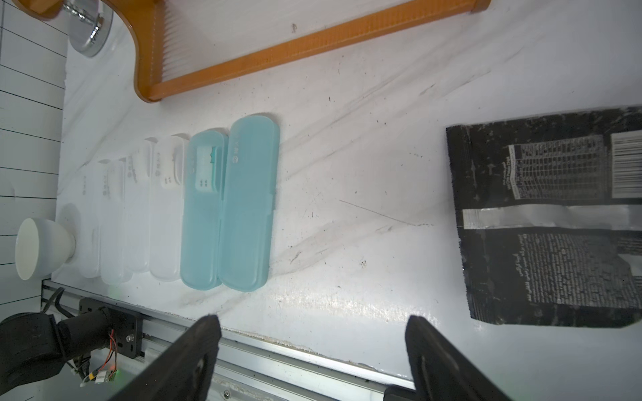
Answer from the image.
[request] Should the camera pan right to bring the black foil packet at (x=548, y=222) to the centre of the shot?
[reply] yes
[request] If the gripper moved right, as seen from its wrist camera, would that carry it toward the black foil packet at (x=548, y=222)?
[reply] yes
